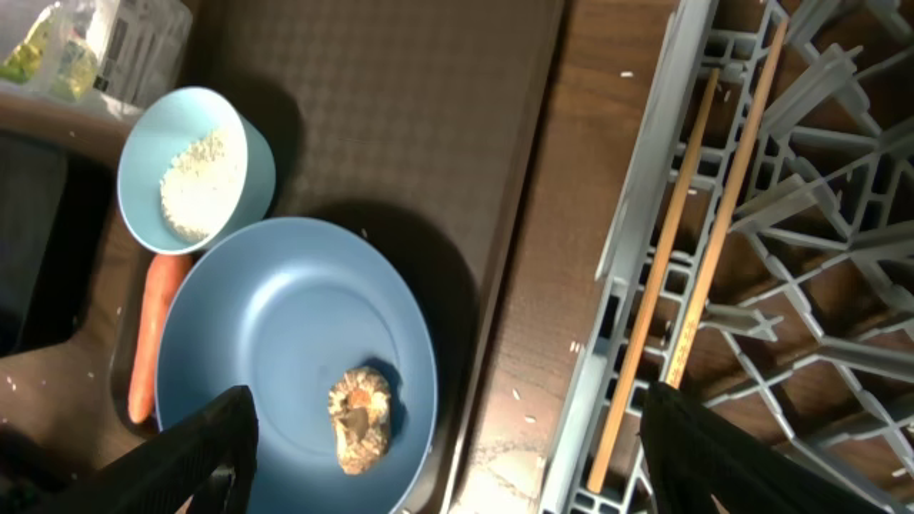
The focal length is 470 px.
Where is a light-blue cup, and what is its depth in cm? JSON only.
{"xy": [192, 112], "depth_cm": 34.3}
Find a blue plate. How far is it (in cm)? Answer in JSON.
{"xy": [296, 309], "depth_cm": 33.2}
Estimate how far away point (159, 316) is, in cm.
34.7
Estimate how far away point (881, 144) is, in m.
0.228
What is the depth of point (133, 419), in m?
0.361
